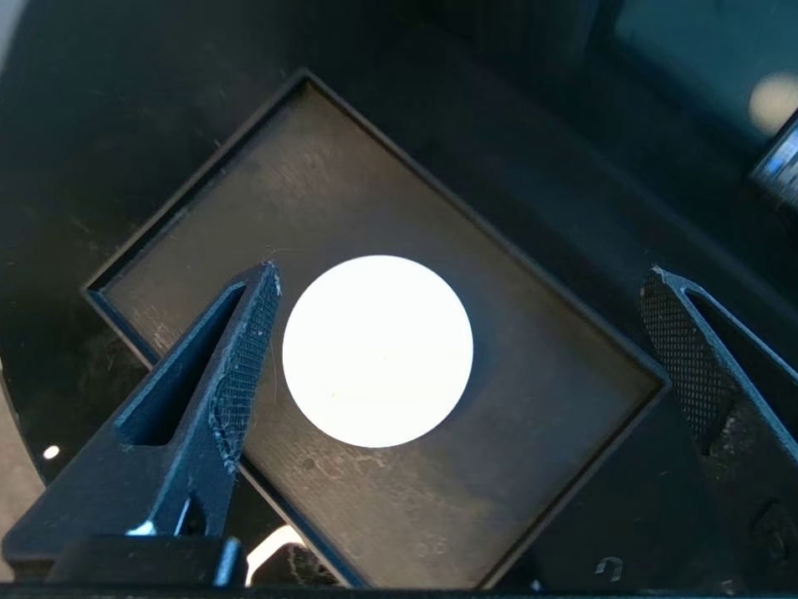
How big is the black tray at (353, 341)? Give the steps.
Physical span ≈ 37.3 cm
Opposite edges: (182, 188), (550, 517)
Span in the image = √((550 - 182)² + (517 - 188)²) = 494 px
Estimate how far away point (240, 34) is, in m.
0.474
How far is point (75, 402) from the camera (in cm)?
41.5
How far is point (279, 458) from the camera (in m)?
0.389
